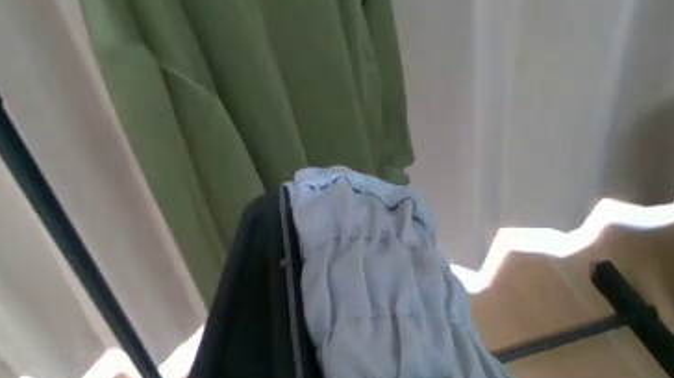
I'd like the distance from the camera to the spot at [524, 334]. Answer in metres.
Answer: 1.054 metres
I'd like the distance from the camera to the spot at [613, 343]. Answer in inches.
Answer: 40.4 inches
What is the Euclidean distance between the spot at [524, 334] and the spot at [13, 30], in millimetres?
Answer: 899 millimetres
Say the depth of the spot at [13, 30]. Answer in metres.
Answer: 0.627 metres
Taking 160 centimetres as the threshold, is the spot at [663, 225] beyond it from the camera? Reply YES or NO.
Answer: NO
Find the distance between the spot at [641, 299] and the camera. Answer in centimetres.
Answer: 106.4 centimetres
